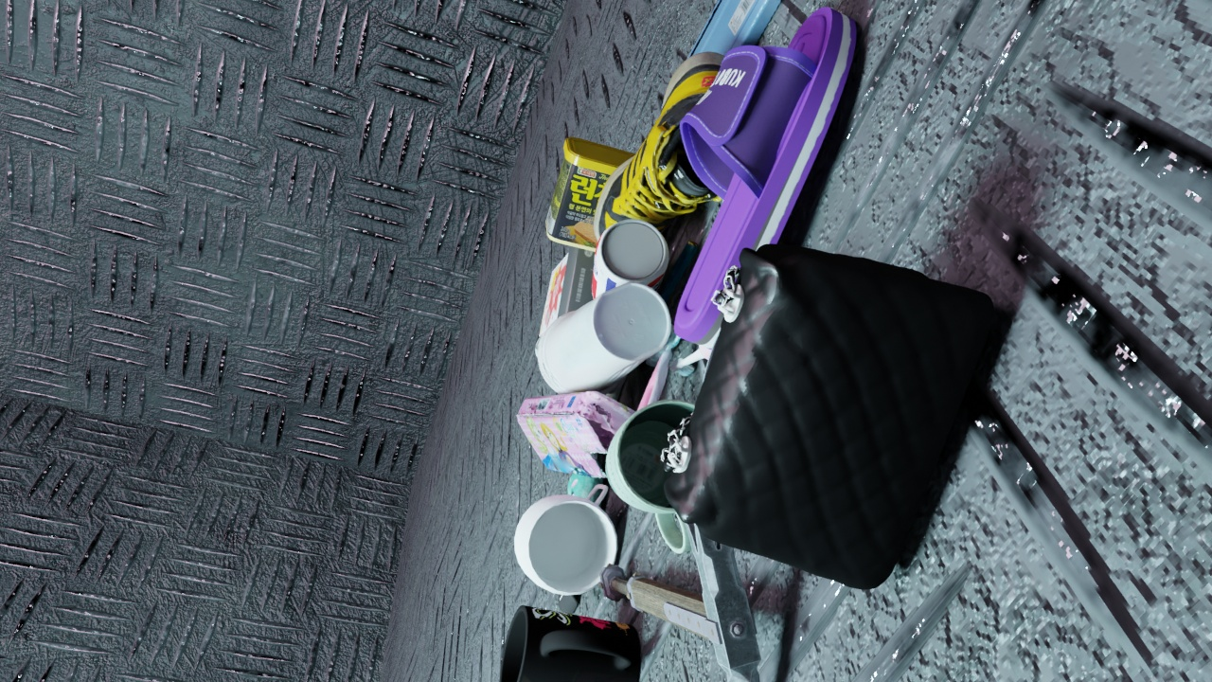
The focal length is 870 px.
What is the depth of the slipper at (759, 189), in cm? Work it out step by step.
Edges: (826, 6), (677, 336)
Real size across the view ≈ 26.6 cm
Size in pixels = √((826 - 677)² + (336 - 6)²) = 362 px
Depth = focal length · real size / size in pixels = 870 · 26.6 / 362 = 63.9 cm
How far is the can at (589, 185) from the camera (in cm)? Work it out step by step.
Edges: (598, 143), (571, 246)
Real size across the view ≈ 11.8 cm
Size in pixels = √((598 - 571)² + (246 - 143)²) = 106 px
Depth = focal length · real size / size in pixels = 870 · 11.8 / 106 = 96.8 cm
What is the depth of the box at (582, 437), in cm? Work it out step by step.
Edges: (518, 411), (634, 411)
Real size across the view ≈ 12.0 cm
Size in pixels = 634 - 518 = 116 px
Depth = focal length · real size / size in pixels = 870 · 12.0 / 116 = 90.0 cm
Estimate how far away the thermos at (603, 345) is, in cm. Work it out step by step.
Edges: (540, 374), (666, 305)
Real size across the view ≈ 14.0 cm
Size in pixels = √((666 - 540)² + (374 - 305)²) = 144 px
Depth = focal length · real size / size in pixels = 870 · 14.0 / 144 = 84.6 cm
